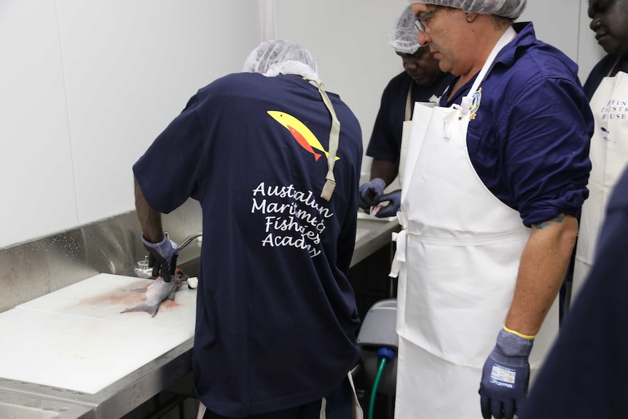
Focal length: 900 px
- From the camera, how far is the blue and grey glove at pixel (162, 257)?
- Estimated at 9.2 ft.
- 0.1 ft of clearance, enough for the blue and grey glove at pixel (162, 257)?
- No
- Can you estimate how far the blue and grey glove at pixel (162, 257) is from the apron neck strap at pixel (331, 143)?
- I get 2.3 ft.
